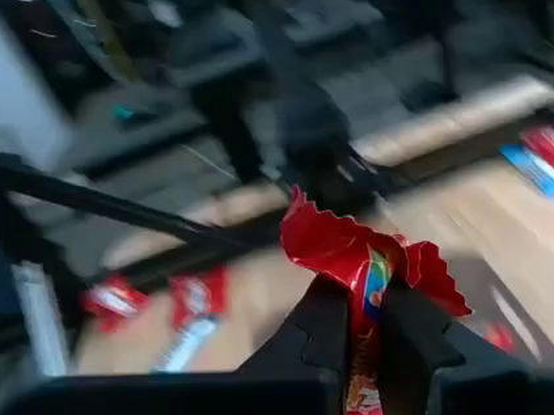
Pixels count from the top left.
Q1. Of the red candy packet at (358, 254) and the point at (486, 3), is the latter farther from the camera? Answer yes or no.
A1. Yes

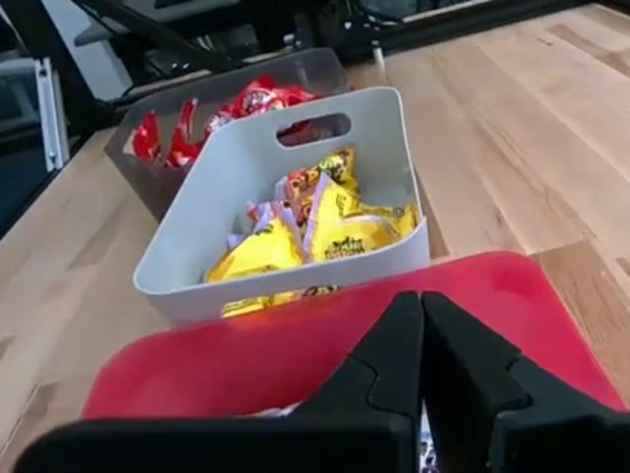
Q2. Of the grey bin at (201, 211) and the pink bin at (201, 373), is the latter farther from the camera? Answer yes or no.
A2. No

